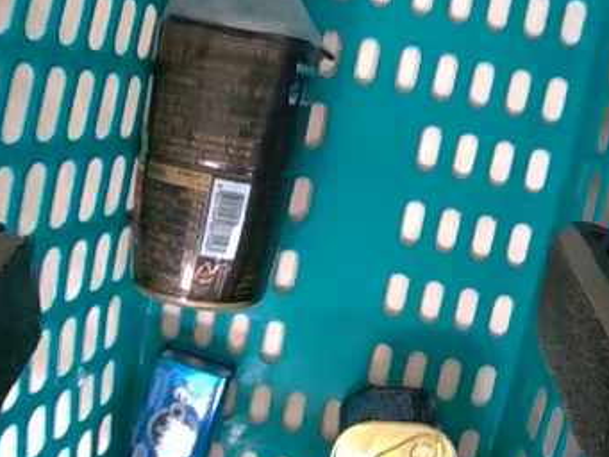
the basket at [481, 122] depth (mm): 330
the spot at [258, 290] depth (mm): 308
the spot at [159, 215] depth (mm): 288
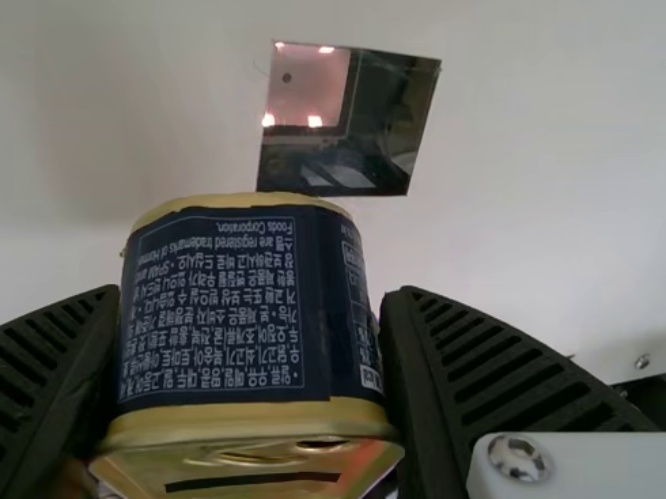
the spot at [347, 335] depth (mm): 99
the tin at [243, 305] depth (mm): 96
the spot at [336, 42] depth (mm): 189
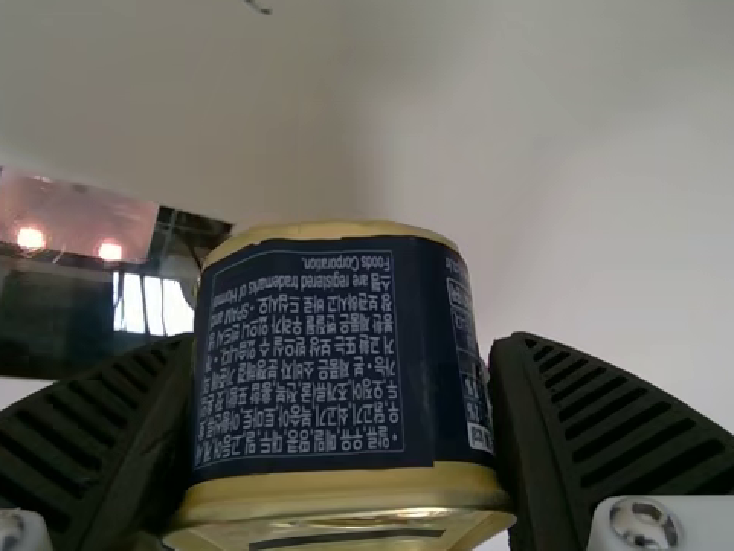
the spot at [667, 86] depth (mm): 187
the tin at [327, 360] depth (mm): 95
the spot at [611, 290] depth (mm): 227
